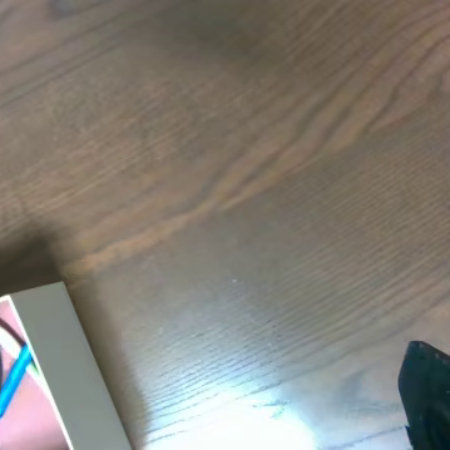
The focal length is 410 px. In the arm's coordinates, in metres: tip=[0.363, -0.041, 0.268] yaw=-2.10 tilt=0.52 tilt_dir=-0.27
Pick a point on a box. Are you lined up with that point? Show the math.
Box: at (60, 416)
Spot straight below the gripper: (242, 283)
Error right in the image ~ -0.132 m
Error up in the image ~ -0.097 m
Image right, in the arm's axes = (cos(yaw), sin(yaw)) = (cos(-2.10), sin(-2.10)) = (-0.505, -0.863)
Image up, in the arm's axes = (-sin(yaw), cos(yaw)) = (0.863, -0.505)
Move = error right * image right + error up * image up = -0.132 * (-0.505, -0.863) + (-0.097) * (0.863, -0.505) = (-0.017, 0.163) m
Goal = tip + move = (0.363, -0.041) + (-0.017, 0.163) = (0.346, 0.122) m
Length of the move = sqrt((-0.017)**2 + 0.163**2) = 0.164 m
Lined up (within 0.02 m)? 0.164 >= 0.02, so no
